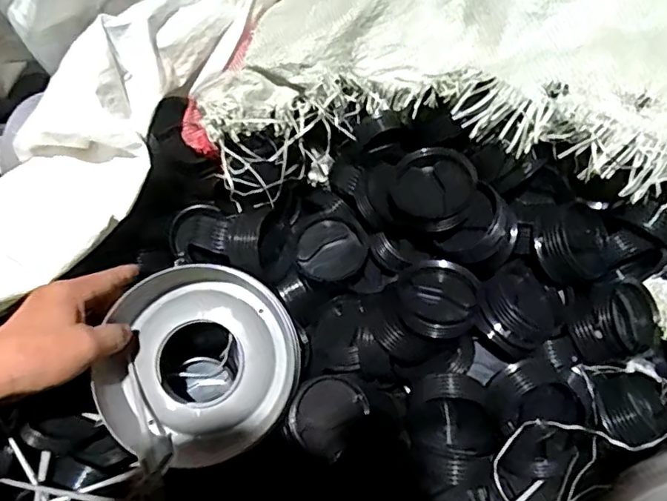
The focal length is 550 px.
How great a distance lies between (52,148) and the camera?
53.4cm

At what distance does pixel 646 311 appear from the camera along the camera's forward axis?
0.50 m

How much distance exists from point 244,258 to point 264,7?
265mm

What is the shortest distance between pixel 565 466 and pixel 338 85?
36.8cm

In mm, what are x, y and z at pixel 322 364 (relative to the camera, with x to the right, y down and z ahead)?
(-10, 101, 489)

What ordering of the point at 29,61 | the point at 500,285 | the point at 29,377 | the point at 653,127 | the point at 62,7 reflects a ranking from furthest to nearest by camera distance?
the point at 29,61, the point at 62,7, the point at 500,285, the point at 653,127, the point at 29,377

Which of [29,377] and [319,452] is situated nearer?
[29,377]

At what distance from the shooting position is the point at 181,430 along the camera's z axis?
0.45m

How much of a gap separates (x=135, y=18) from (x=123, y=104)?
2.99 inches

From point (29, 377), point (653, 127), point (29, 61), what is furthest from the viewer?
point (29, 61)

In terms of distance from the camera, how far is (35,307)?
392 mm

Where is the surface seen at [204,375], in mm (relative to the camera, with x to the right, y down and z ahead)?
(-122, 118, 518)

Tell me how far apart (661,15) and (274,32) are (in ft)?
1.11

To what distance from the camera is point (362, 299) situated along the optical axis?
20.04 inches

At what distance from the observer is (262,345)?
1.523ft

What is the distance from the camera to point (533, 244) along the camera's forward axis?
1.548 ft

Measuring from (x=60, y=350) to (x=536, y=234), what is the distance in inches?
14.97

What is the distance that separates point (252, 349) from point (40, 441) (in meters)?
0.19

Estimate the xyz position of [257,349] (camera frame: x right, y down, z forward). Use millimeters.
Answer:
(-64, 84, 464)

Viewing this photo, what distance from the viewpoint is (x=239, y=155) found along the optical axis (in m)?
0.49

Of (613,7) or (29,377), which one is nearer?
(29,377)

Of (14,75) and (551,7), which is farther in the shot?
(14,75)

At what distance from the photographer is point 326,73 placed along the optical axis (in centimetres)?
46.8
